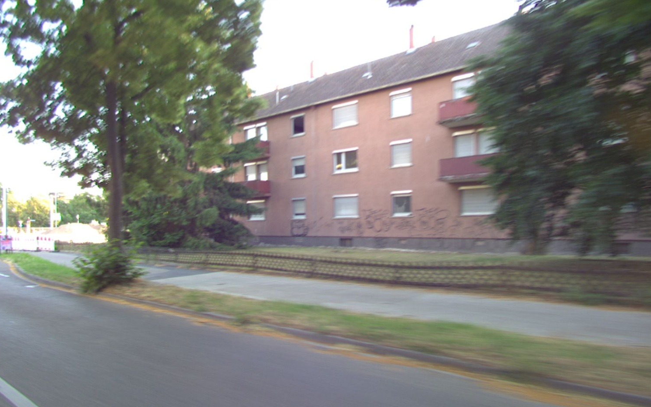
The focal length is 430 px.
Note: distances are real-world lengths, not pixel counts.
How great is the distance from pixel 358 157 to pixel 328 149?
4.39 m

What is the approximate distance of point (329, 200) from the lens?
27.6m

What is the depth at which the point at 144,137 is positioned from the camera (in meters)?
12.4

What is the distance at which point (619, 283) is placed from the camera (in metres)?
9.09

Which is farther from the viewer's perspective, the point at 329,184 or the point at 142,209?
the point at 329,184

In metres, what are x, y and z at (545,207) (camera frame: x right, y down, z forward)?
(5.60, 0.11, 11.36)

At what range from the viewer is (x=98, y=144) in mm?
12445

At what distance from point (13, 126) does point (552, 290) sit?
12.2 meters

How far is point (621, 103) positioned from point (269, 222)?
940 inches

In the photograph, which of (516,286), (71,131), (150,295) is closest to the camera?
(516,286)

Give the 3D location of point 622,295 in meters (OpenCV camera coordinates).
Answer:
(5.15, 1.56, 7.74)

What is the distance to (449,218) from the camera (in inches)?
895

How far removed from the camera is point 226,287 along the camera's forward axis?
1056 centimetres

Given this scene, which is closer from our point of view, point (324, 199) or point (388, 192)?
point (388, 192)

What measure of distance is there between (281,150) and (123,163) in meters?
19.2

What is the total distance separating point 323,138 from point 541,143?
16620mm

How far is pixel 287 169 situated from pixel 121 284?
2008cm

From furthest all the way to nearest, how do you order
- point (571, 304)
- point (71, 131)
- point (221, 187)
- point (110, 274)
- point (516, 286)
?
point (221, 187), point (71, 131), point (110, 274), point (516, 286), point (571, 304)

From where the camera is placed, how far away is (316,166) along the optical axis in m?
28.4

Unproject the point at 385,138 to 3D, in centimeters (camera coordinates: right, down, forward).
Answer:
(341, -360, 2525)

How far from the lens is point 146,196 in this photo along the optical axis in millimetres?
13702

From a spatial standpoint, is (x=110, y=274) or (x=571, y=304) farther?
(x=110, y=274)

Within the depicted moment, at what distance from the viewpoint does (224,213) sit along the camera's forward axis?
83.6 ft
